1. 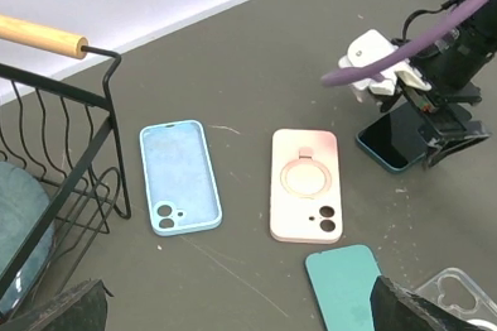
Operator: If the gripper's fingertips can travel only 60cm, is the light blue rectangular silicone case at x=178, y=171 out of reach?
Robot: no
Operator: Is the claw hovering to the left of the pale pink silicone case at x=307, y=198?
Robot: yes
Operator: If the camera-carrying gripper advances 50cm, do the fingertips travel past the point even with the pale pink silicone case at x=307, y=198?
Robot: yes
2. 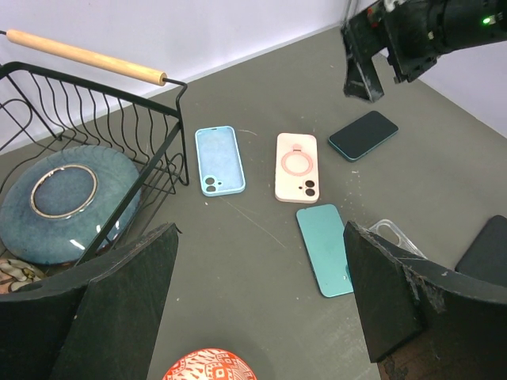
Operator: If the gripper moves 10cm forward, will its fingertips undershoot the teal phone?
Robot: yes
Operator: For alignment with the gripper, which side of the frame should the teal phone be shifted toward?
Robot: left
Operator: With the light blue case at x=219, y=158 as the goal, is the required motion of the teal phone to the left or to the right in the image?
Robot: left
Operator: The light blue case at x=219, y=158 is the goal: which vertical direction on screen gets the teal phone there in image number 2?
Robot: up
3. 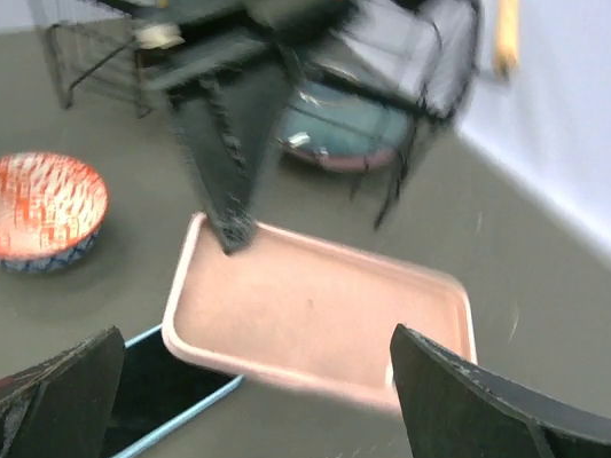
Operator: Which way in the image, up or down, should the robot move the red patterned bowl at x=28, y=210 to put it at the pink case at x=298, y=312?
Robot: down
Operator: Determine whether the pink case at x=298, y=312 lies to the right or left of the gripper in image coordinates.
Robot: right
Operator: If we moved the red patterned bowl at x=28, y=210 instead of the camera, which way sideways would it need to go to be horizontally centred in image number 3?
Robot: right
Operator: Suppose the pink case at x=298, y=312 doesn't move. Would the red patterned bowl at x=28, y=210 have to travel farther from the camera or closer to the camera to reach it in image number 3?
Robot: closer
